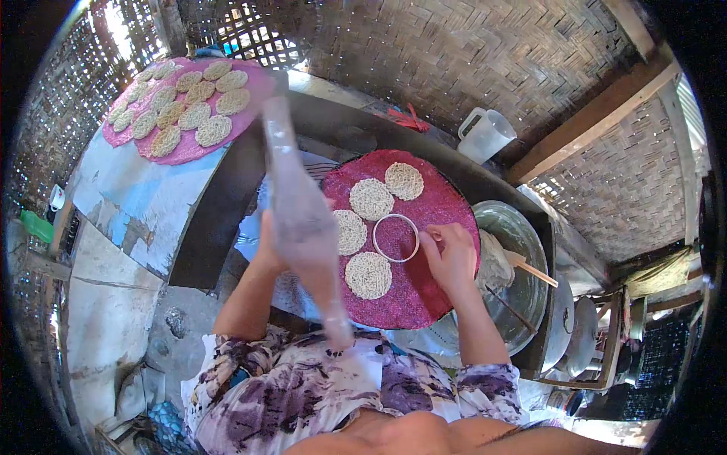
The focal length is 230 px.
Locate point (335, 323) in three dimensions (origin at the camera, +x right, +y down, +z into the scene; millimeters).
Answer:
(-28, 94, 218)

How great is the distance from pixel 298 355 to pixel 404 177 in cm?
37.1

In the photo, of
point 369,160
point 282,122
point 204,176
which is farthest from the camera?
point 369,160

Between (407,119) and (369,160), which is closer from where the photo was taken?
(369,160)

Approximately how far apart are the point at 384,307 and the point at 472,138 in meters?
0.566

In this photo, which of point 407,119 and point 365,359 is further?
point 407,119

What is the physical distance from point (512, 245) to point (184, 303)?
167.3 centimetres

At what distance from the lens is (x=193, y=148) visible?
1.122 feet

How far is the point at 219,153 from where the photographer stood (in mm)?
353

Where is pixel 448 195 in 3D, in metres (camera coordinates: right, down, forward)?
(0.182, -0.072, 0.473)

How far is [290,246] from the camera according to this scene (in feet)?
0.657

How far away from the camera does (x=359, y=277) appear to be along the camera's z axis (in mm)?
378

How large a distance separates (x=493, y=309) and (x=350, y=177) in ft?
2.061

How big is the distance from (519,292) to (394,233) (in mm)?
530

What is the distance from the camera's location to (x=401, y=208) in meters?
0.443

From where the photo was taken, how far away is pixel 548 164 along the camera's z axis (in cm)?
52.1

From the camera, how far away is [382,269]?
0.394 metres

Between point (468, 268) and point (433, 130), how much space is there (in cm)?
53.6

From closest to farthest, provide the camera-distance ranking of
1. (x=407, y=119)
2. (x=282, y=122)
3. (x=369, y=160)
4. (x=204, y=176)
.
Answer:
(x=282, y=122) < (x=204, y=176) < (x=369, y=160) < (x=407, y=119)

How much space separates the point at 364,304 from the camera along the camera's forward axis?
37.3 centimetres

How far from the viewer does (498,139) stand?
548mm

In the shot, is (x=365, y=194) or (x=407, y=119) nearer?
(x=365, y=194)

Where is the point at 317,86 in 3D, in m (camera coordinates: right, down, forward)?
(-0.148, -0.449, 0.628)
